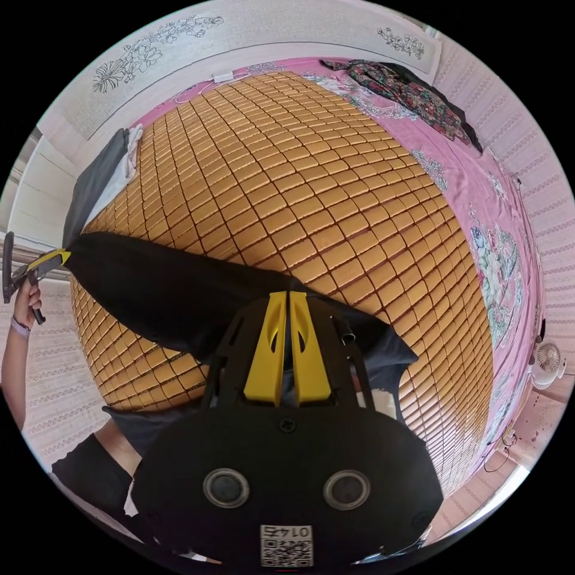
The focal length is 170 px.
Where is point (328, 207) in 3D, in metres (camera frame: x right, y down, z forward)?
(0.054, -0.107, 0.208)

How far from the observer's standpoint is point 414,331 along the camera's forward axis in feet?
0.63

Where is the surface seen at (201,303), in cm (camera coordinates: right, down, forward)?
(-10.7, 2.0, 19.3)

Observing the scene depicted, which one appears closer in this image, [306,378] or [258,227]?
[306,378]

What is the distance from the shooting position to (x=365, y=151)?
0.720 feet

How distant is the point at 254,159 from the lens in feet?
0.71

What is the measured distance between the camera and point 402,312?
0.636 feet

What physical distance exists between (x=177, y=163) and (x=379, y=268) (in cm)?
37.8

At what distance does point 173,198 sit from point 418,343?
430 millimetres

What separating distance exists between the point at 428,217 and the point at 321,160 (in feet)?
0.64

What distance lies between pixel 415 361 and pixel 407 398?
6.2 centimetres

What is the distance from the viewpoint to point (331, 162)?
21.6 cm

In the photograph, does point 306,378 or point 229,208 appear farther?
point 229,208

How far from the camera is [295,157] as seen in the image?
0.707ft

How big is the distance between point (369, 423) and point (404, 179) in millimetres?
338

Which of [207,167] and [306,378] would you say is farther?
[207,167]

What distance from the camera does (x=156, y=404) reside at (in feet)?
0.59

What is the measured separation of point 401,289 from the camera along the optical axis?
7.74 inches

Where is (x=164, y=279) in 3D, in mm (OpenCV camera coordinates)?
(-169, -13, 197)

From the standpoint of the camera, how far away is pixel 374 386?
18.5 centimetres

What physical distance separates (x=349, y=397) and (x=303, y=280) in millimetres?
152
